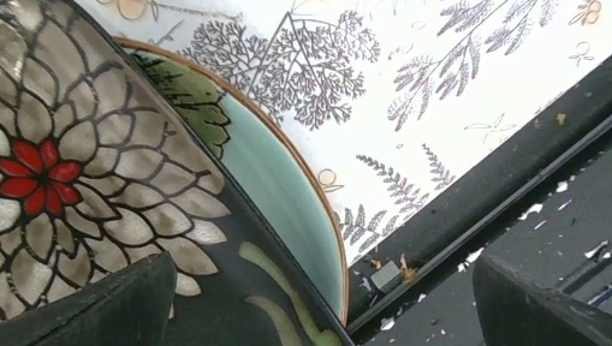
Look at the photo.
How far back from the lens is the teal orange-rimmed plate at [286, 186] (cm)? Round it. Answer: 19 centimetres
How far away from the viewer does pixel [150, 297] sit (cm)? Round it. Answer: 13 centimetres
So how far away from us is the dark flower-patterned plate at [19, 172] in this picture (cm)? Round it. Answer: 19 centimetres
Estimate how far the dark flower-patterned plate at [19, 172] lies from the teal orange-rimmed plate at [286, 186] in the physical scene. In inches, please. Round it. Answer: 4 inches
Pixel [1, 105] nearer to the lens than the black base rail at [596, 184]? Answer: yes
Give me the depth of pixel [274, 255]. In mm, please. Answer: 198 millimetres
